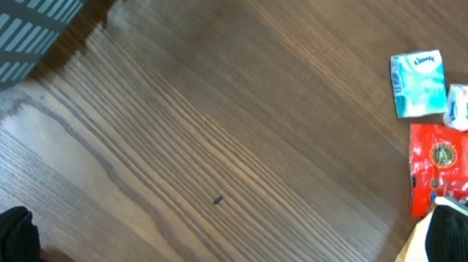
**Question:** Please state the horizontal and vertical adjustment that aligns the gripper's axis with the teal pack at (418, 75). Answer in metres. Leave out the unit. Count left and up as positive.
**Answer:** (-0.208, -0.105)

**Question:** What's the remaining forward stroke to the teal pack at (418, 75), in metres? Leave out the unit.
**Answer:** 0.331

